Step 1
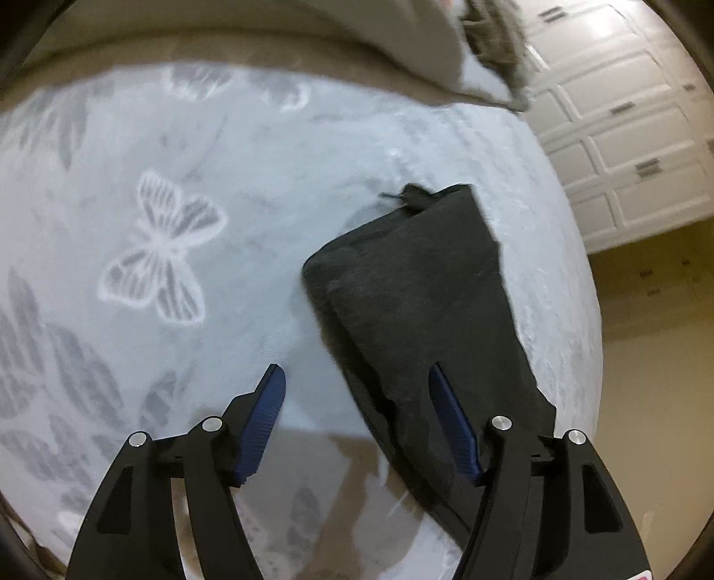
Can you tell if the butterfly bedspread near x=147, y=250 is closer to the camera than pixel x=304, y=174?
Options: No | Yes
Yes
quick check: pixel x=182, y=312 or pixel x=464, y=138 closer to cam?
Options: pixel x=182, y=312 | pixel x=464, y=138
pixel x=182, y=312
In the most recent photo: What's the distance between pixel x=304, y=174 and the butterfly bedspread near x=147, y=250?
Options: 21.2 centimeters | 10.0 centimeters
10.0 centimeters
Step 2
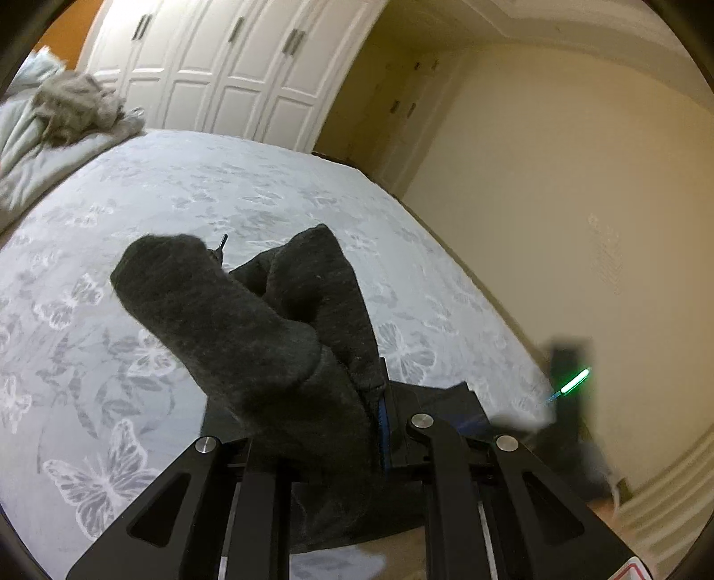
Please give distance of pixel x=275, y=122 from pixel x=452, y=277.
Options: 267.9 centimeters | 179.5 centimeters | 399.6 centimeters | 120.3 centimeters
179.5 centimeters
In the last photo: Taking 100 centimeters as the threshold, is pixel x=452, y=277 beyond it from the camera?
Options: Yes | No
No
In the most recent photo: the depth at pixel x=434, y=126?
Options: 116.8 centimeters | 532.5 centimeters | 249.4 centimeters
249.4 centimeters
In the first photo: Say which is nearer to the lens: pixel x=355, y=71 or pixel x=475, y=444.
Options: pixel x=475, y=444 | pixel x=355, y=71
pixel x=475, y=444
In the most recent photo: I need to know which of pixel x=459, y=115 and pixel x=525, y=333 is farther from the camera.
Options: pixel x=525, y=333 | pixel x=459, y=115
pixel x=459, y=115
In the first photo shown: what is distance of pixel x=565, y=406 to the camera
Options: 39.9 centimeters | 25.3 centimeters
39.9 centimeters
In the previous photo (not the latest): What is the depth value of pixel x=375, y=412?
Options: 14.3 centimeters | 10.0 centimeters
14.3 centimeters
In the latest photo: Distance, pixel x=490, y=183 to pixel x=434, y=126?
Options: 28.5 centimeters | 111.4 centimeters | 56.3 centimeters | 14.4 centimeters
111.4 centimeters
